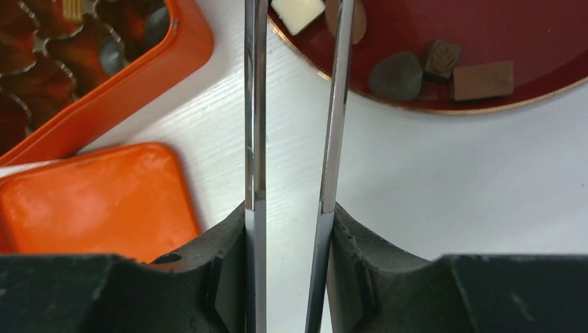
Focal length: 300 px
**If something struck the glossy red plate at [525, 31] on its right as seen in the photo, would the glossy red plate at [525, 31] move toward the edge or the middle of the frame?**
the middle

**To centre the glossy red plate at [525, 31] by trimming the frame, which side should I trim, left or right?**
left

